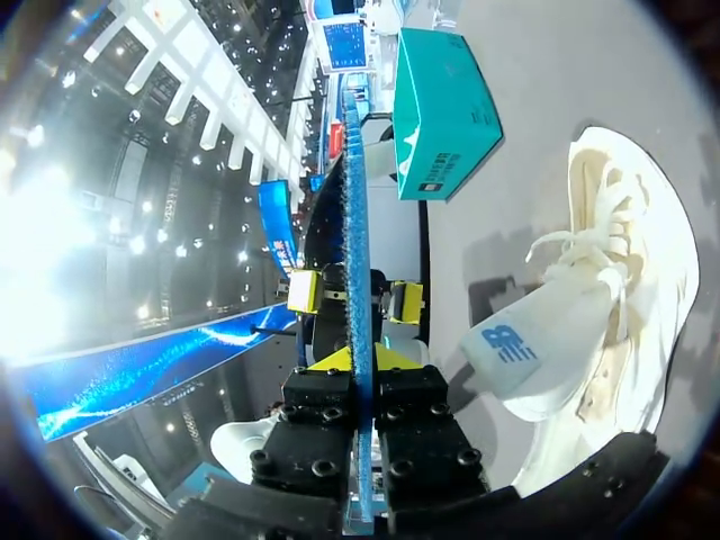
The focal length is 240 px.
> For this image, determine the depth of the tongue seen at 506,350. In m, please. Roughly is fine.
0.08 m or so.
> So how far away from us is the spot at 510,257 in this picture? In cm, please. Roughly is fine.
Approximately 32 cm.
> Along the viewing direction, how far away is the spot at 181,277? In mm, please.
I'd estimate 4124 mm.
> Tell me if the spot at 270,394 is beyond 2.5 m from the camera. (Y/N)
Y
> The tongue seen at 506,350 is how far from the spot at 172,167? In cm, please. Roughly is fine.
Straight line: 576 cm.
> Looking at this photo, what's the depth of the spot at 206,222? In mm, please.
The spot at 206,222 sits about 4793 mm away.
